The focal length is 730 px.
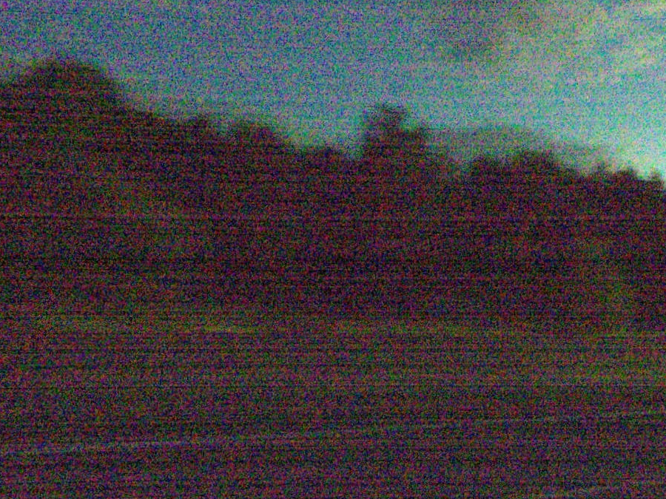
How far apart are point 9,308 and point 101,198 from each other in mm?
5502

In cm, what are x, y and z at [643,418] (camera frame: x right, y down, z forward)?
(464, 241, 1021)

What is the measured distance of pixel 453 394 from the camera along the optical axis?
36.4ft

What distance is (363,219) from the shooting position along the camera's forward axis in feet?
208

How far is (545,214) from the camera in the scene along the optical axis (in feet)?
229

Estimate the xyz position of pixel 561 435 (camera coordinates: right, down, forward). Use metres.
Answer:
(2.83, 2.22, 8.62)

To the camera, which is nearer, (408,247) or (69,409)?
(69,409)

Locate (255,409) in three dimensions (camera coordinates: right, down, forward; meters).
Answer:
(-1.01, 2.07, 9.88)

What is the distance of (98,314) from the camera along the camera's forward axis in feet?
107

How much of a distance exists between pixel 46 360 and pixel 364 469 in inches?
172

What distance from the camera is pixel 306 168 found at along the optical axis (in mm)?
57940

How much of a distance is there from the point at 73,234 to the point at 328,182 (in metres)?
38.5

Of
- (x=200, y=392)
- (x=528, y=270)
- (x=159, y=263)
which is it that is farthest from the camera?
(x=528, y=270)

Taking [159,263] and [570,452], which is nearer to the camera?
[570,452]

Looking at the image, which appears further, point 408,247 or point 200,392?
point 408,247

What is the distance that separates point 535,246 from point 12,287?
4941 cm

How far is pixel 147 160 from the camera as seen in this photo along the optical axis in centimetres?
5713

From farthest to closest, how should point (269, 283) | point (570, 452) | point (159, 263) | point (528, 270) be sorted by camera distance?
point (528, 270)
point (269, 283)
point (159, 263)
point (570, 452)

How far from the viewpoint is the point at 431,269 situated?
62.7 meters

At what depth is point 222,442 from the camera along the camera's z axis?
332 inches

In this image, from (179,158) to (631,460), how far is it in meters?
55.8

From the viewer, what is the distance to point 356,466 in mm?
7016

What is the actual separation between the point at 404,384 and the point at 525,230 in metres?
57.6
